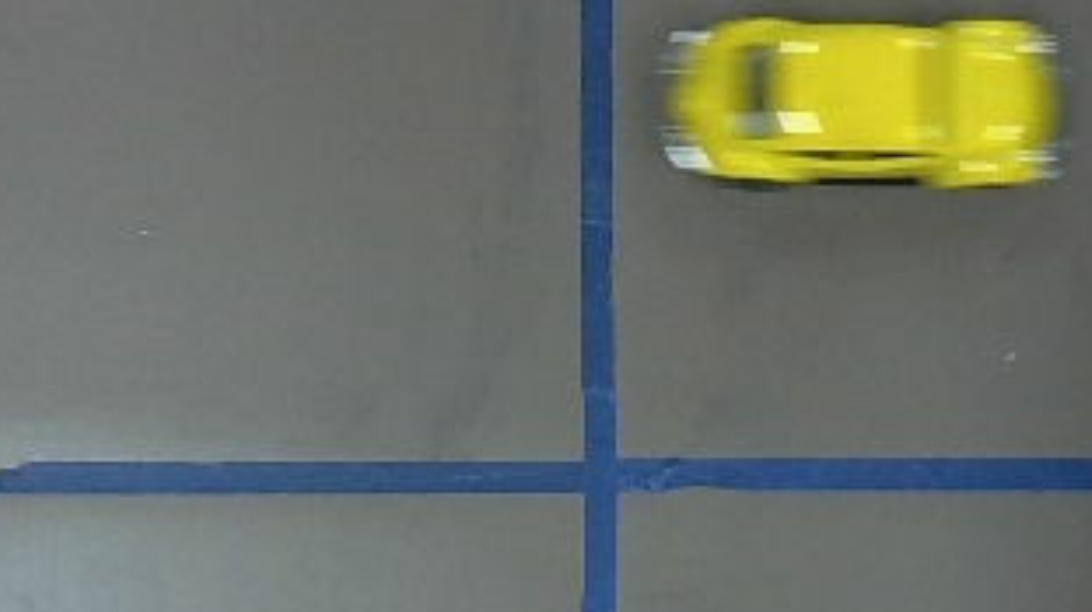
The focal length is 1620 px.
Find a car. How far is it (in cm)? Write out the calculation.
Position in the image: (782, 103)
Opposite edges: (670, 103), (1058, 103)
Span in the image = 1058 − 670 = 388 px
Actual span ≈ 11.6 cm
Depth = focal length × actual span / span in the image = 1620 × 11.6 / 388 = 48.4 cm
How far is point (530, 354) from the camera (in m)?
0.49
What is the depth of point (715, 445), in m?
0.50
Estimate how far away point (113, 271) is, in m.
0.49
